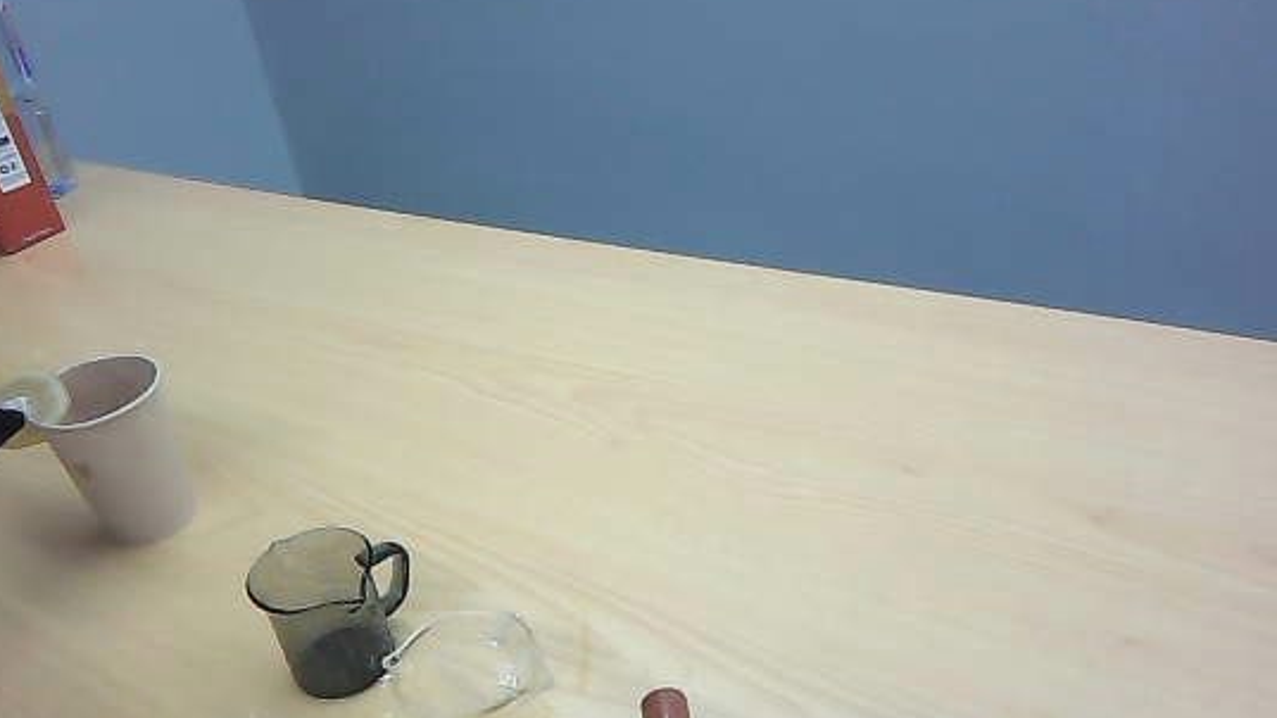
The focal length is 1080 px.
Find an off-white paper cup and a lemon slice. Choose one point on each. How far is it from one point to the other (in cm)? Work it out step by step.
Off-white paper cup: at (117, 448), depth ~ 58.3 cm
Lemon slice: at (32, 393), depth ~ 59.6 cm
Gap in the image plane ~ 6.0 cm
Depth gap = 59.6 - 58.3 = 1.3 cm
Distance = sqrt(gap in the image plane**2 + depth gap**2) = sqrt(6.0**2 + 1.3**2) = 6.1 cm
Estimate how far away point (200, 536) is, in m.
0.630
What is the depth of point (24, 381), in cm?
59.5
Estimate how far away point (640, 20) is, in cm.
175.6
